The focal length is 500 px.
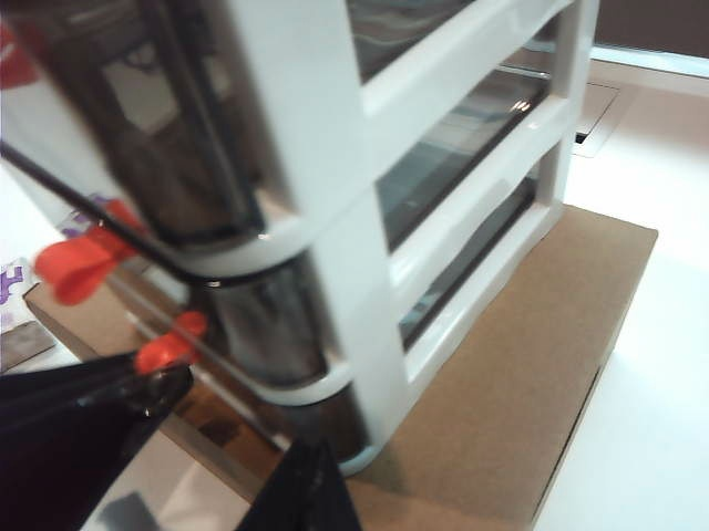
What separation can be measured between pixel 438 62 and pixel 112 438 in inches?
5.80

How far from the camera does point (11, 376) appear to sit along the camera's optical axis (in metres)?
0.153

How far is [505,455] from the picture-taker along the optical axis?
0.523 ft

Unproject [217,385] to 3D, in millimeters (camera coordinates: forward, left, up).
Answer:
(184, 52, -44)

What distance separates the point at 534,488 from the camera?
0.500 ft

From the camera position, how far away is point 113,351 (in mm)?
209

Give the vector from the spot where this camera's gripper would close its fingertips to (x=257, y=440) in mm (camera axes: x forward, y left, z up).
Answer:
(81, 27, -25)

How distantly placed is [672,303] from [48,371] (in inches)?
12.29

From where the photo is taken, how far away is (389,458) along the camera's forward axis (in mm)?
163

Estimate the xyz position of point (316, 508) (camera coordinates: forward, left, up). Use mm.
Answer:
(80, 7, -39)

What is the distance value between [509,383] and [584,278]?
0.058m

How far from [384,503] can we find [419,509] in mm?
10

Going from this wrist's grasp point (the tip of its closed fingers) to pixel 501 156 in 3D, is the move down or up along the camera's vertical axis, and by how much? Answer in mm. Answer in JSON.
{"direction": "up", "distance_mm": 70}

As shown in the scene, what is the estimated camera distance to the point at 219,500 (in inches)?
9.97

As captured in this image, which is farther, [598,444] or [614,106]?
[614,106]

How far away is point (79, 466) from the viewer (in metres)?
0.154

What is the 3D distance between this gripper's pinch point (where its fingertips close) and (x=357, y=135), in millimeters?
61

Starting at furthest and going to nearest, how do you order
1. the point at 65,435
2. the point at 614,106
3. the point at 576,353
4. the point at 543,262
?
the point at 614,106 → the point at 543,262 → the point at 576,353 → the point at 65,435

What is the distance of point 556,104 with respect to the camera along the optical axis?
0.555ft

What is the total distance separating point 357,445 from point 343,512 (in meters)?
0.073

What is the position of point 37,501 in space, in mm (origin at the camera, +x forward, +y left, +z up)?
(146, 94, -69)

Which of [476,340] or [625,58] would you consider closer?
[476,340]

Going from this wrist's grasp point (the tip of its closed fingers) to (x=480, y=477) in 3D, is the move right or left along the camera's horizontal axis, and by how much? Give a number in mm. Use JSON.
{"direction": "right", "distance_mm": 46}

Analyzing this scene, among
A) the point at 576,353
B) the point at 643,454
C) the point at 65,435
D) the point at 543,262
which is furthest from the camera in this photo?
the point at 643,454

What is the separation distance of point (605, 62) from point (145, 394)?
0.506m

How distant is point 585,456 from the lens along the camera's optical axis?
244mm

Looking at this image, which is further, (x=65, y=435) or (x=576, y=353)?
(x=576, y=353)
